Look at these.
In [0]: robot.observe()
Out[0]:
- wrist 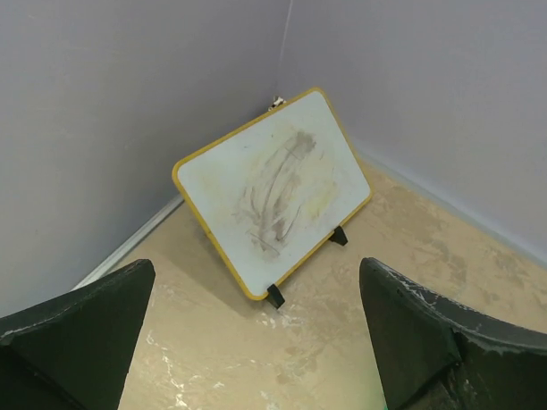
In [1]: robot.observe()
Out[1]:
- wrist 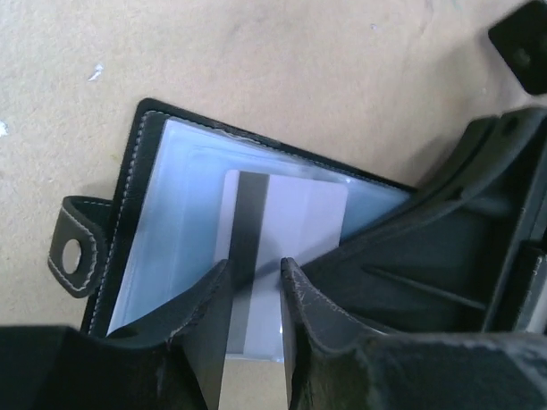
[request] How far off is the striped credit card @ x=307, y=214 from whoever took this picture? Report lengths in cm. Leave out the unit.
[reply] 15.8
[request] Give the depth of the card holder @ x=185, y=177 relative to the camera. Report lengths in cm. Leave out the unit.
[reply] 13.8
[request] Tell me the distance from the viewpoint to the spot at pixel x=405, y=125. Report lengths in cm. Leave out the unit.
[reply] 17.7
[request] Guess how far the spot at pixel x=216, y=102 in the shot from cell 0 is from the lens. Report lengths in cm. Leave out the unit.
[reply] 54.0
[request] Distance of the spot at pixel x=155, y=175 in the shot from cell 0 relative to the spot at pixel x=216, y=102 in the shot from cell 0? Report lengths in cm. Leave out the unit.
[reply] 14.5
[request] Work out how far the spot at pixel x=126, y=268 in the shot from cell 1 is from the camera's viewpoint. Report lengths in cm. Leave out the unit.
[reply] 13.7
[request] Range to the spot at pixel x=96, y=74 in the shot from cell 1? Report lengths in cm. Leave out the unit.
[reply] 12.1
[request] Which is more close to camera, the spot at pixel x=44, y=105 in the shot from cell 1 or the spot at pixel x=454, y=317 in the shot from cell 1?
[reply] spot at pixel x=44, y=105 in the shot from cell 1
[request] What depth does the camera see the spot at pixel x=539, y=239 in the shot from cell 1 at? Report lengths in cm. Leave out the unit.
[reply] 12.9
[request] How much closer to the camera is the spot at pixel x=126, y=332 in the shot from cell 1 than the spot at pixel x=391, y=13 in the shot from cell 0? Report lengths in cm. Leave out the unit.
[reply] 41.4
